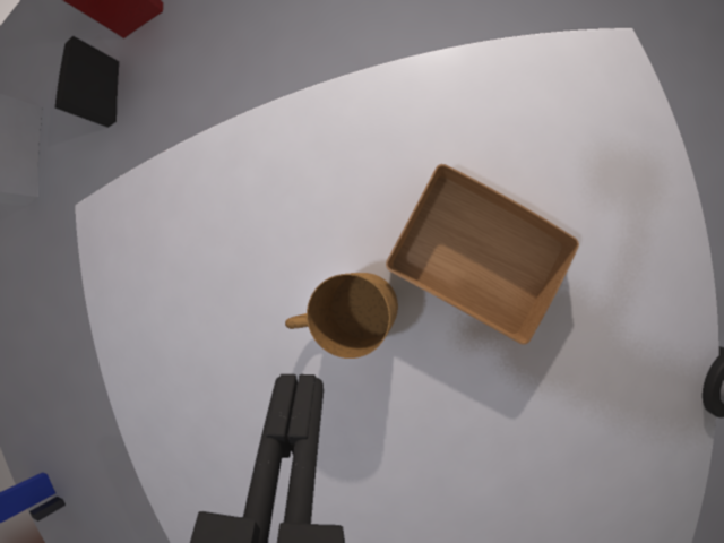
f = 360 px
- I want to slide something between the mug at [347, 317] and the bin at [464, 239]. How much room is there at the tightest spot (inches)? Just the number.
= 0.5
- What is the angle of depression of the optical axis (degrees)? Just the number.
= 79
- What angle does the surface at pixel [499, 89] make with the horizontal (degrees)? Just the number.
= 0
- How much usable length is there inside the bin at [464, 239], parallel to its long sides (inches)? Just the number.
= 6.0
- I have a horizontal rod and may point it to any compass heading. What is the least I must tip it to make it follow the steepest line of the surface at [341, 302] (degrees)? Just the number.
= 0
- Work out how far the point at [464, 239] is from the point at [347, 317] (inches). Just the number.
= 5.8
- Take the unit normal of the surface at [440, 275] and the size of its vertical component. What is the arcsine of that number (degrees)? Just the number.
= 90
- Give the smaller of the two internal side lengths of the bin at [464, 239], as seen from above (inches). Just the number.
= 4.3
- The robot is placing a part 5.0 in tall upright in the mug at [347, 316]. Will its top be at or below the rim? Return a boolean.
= False
